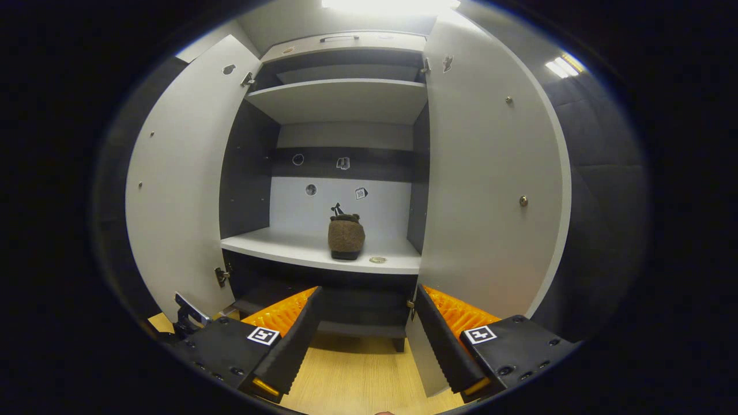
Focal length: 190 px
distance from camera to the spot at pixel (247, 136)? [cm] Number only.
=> 40.1
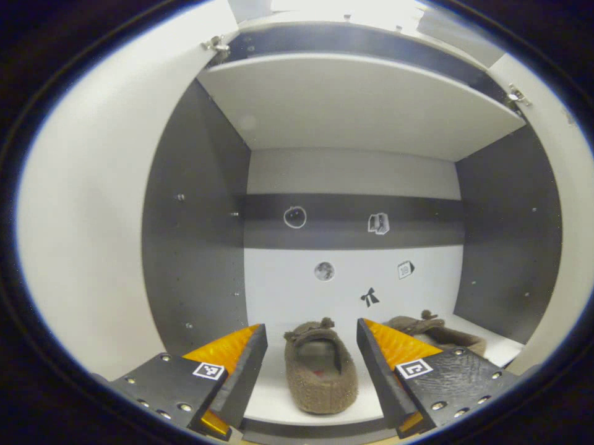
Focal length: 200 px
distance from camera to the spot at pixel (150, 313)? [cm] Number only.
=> 10.7
